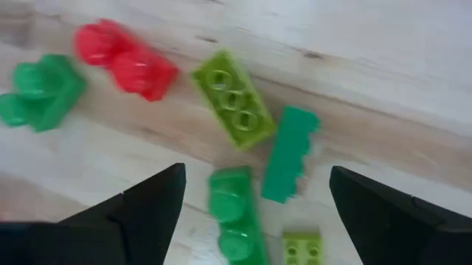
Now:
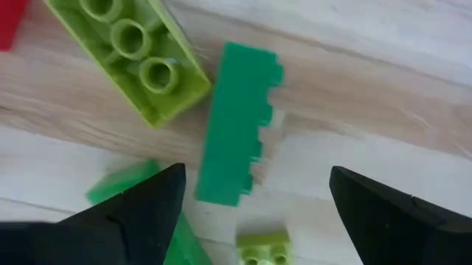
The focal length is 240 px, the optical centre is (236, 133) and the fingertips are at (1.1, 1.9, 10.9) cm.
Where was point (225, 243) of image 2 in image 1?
[274, 235]
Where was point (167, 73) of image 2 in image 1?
[249, 119]
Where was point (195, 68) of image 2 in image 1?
[267, 118]
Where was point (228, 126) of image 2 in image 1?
[283, 153]
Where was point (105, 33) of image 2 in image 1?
[217, 95]
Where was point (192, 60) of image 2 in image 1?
[265, 114]
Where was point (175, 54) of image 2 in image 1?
[255, 110]
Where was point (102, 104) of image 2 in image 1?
[208, 133]
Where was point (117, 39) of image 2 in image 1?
[224, 99]
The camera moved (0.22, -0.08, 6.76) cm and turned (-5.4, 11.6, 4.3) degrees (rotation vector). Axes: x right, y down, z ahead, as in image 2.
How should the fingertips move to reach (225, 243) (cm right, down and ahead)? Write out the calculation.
In image 1: (274, 235)
Lens distortion: small
Without the rotation = (274, 235) rotated by (5.4, -11.6, -4.3) degrees = (231, 207)
Parallax in y = 207 − 243 = -36 px
Pixels from centre = 207 − 133 = 74 px
Depth = (focal length × move down − pixels from centre × move ahead) / parallax = (240 × (-0.08) − 74 × 6.76) / (-36) = (-19.2 − 500.24) / (-36) = -519.44 / (-36) = 14.4 cm
Right of the camera = (x − centre x) × depth / focal length = (225 − 236) × 14.4 / 240 = -0.7 cm
Down from the camera = (y − centre y) × depth / focal length = (243 − 133) × 14.4 / 240 = 6.6 cm
Offset = (right, down, depth) − fingertips = (-0.7, 6.6, 14.4) − (1.1, 1.9, 10.9) = (-1.8, 4.7, 3.5) cm
Between the fingers? no
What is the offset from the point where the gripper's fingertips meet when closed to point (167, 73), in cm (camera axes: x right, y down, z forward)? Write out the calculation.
In image 1: (249, 119)
Lens distortion: small
Without the rotation = (249, 119) rotated by (5.4, -11.6, -4.3) degrees = (198, 97)
Parallax in x = 198 − 167 = 31 px
Pixels from centre = 198 − 236 = -38 px
Depth = (focal length × move right − pixels from centre × move ahead) / parallax = (240 × 0.22 − (-38) × 6.76) / 31 = (52.8 − (-256.88)) / 31 = 309.68 / 31 = 10.0 cm
Right of the camera = (x − centre x) × depth / focal length = (167 − 236) × 10.0 / 240 = -2.9 cm
Down from the camera = (y − centre y) × depth / focal length = (73 − 133) × 10.0 / 240 = -2.5 cm
Offset = (right, down, depth) − fingertips = (-2.9, -2.5, 10.0) − (1.1, 1.9, 10.9) = (-4.0, -4.4, -0.9) cm
Between the fingers? no
